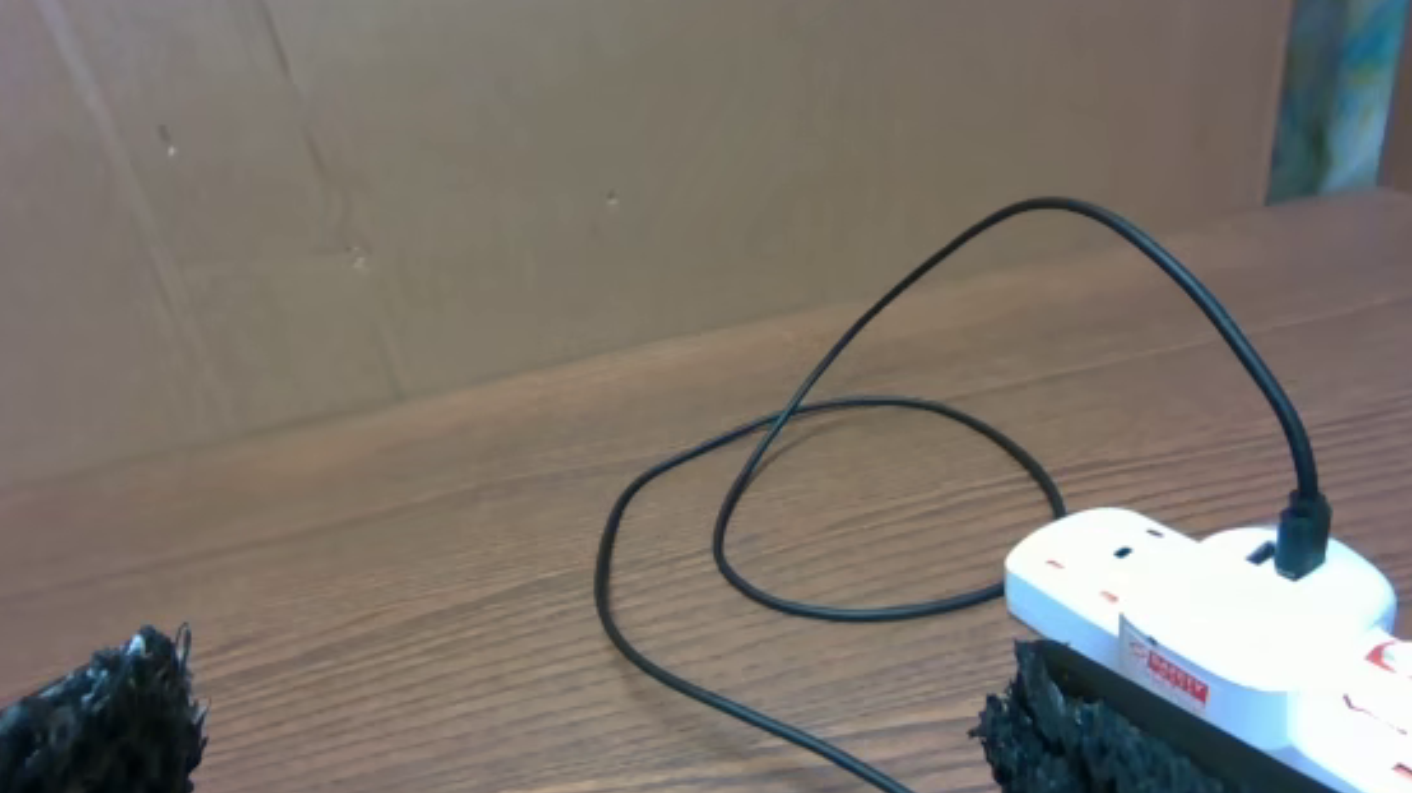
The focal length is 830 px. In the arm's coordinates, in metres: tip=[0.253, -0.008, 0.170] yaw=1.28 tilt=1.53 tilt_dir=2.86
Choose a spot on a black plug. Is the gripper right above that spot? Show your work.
Black plug: at (1308, 518)
Where the gripper would land: below the image
Offset right in the image ≈ 0.180 m
Offset up in the image ≈ 0.125 m
Image right, in the arm's axes = (cos(yaw), sin(yaw)) = (cos(1.28), sin(1.28)) = (0.287, 0.958)
Image up, in the arm's axes = (-sin(yaw), cos(yaw)) = (-0.958, 0.287)
Move = offset right × image right + offset up × image up = 0.180 × (0.287, 0.958) + 0.125 × (-0.958, 0.287) = (-0.068, 0.208) m
Target = tip + move = (0.253, -0.008) + (-0.068, 0.208) = (0.185, 0.200) m
Length of the move = √((-0.068)² + 0.208²) = 0.219 m
Lined up (within 0.02 m)? 0.219 ≥ 0.02, so no
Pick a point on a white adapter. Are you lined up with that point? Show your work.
White adapter: at (1262, 648)
Where the gripper would land: below the image
Offset right in the image ≈ 0.154 m
Offset up in the image ≈ 0.100 m
Image right, in the arm's axes = (cos(yaw), sin(yaw)) = (cos(1.28), sin(1.28)) = (0.287, 0.958)
Image up, in the arm's axes = (-sin(yaw), cos(yaw)) = (-0.958, 0.287)
Move = offset right × image right + offset up × image up = 0.154 × (0.287, 0.958) + 0.100 × (-0.958, 0.287) = (-0.052, 0.176) m
Target = tip + move = (0.253, -0.008) + (-0.052, 0.176) = (0.201, 0.168) m
Length of the move = √((-0.052)² + 0.176²) = 0.184 m
Lined up (within 0.02 m)? 0.184 ≥ 0.02, so no
